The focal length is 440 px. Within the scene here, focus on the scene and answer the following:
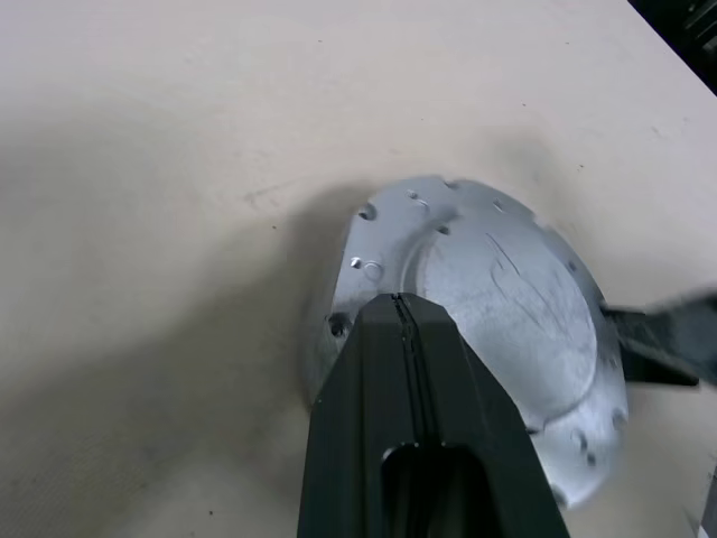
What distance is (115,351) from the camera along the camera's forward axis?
105 mm

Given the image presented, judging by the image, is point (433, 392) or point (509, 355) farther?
point (509, 355)

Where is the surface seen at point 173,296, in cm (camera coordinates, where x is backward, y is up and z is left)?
(-11.6, -0.7, 4.8)

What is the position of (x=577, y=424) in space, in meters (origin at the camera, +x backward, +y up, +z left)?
(-0.112, -0.040, -0.057)

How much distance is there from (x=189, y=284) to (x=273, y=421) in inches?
1.70

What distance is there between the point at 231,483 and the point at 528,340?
3.21 inches

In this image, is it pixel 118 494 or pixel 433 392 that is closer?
pixel 433 392

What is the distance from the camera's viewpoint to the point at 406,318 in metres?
0.081

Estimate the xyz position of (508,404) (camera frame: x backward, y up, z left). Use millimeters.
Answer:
(-63, -19, -22)

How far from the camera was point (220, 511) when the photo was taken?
3.95 inches

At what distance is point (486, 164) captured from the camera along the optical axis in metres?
0.209

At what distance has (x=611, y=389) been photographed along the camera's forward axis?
122 mm

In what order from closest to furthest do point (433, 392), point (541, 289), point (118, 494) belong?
point (433, 392) < point (118, 494) < point (541, 289)

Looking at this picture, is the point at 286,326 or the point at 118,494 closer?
the point at 118,494

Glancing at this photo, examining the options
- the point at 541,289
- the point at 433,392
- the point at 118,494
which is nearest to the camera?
the point at 433,392

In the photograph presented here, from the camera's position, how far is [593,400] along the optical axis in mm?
117

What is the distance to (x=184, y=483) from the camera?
0.100m

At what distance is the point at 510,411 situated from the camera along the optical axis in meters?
0.062

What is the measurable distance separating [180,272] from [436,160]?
0.122m

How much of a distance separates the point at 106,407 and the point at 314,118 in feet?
0.403

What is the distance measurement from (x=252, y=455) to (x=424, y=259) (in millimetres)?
65

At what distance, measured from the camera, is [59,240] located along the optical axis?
0.109 m

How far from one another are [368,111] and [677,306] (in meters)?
0.137
